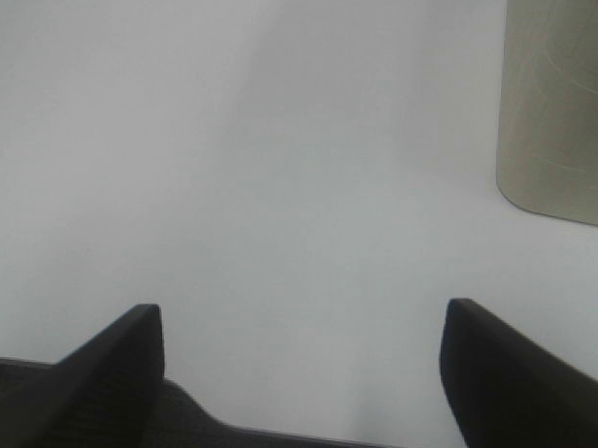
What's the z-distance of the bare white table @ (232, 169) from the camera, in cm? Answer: Estimated at 40 centimetres.
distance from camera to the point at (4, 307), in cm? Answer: Roughly 34 centimetres from the viewpoint.
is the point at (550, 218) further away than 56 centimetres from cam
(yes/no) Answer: no
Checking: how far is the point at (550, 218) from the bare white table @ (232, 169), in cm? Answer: Just about 26 centimetres.
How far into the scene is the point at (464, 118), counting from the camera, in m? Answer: The camera is 0.43 metres from the point at (464, 118).
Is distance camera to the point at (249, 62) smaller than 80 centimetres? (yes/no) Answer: yes
